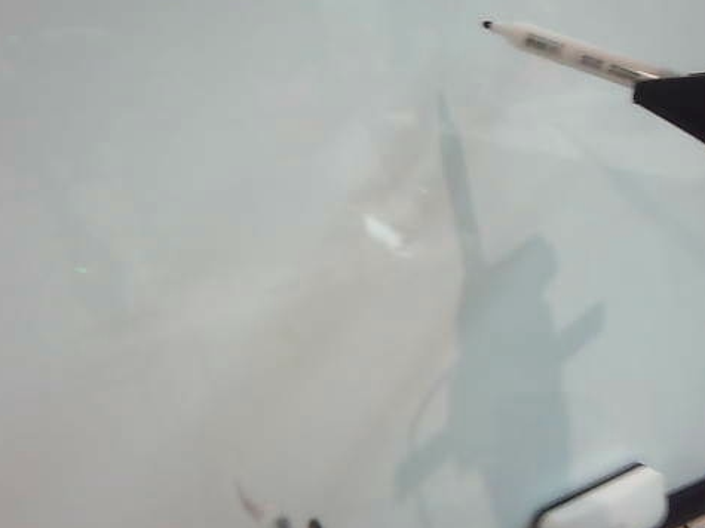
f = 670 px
depth of pixel <496, 505> (inches):
23.2
range to pixel <282, 289> (inches):
18.2
measured depth of pixel <217, 143> (inches):
16.5
pixel <454, 405> / pixel <589, 146> distance (inches):
9.0
pixel <496, 505> to pixel <257, 226> straight line (inches):
13.3
depth of pixel <589, 146> (inches):
20.2
more remote of pixel <257, 226> and pixel <454, 405>:
pixel <454, 405>
